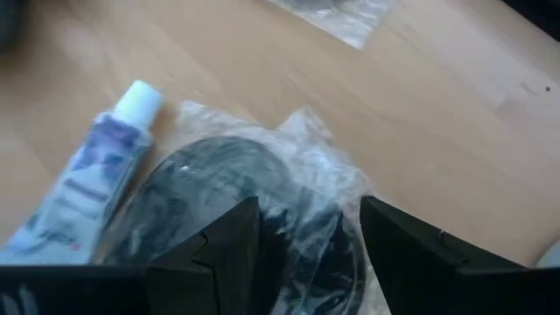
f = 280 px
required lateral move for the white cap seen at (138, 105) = Left
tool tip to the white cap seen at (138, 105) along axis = 1.6 in
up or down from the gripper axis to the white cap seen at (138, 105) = Up
